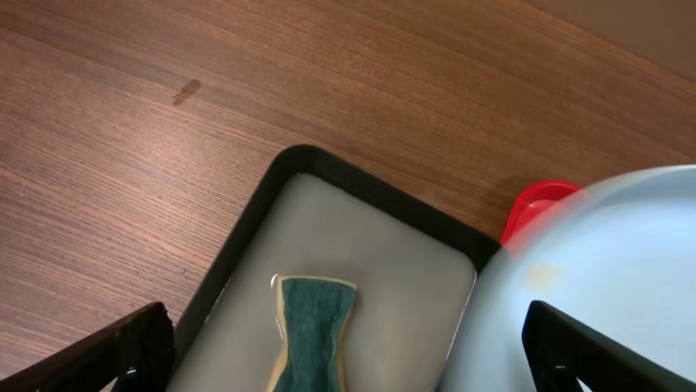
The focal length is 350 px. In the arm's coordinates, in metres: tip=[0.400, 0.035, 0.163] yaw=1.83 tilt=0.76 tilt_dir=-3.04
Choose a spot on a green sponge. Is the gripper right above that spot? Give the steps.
Green sponge: at (310, 331)
Spot straight below the gripper: (314, 309)
Gap right in the picture ≈ -0.002 m
Gap up in the picture ≈ -0.014 m
Picture right, in the arm's axes = (cos(yaw), sin(yaw)) = (cos(1.83), sin(1.83)) = (-0.256, 0.967)
Picture up, in the arm's axes = (-sin(yaw), cos(yaw)) = (-0.967, -0.256)
Move = gap right * picture right + gap up * picture up = -0.002 * (-0.256, 0.967) + (-0.014) * (-0.967, -0.256) = (0.014, 0.002) m
Target = tip + move = (0.400, 0.035) + (0.014, 0.002) = (0.414, 0.037) m
Distance to move = sqrt(0.014^2 + 0.002^2) = 0.014 m
Lined up (within 0.02 m)? 0.014 < 0.02, so yes
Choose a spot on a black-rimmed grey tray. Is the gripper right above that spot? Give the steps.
Black-rimmed grey tray: at (381, 233)
Spot straight below the gripper: (314, 309)
Gap right in the picture ≈ 0.052 m
Gap up in the picture ≈ 0.057 m
Picture right, in the arm's axes = (cos(yaw), sin(yaw)) = (cos(1.83), sin(1.83)) = (-0.256, 0.967)
Picture up, in the arm's axes = (-sin(yaw), cos(yaw)) = (-0.967, -0.256)
Move = gap right * picture right + gap up * picture up = 0.052 * (-0.256, 0.967) + 0.057 * (-0.967, -0.256) = (-0.068, 0.036) m
Target = tip + move = (0.400, 0.035) + (-0.068, 0.036) = (0.332, 0.071) m
Distance to move = sqrt((-0.068)^2 + 0.036^2) = 0.077 m
Lined up (within 0.02 m)? 0.077 >= 0.02, so no
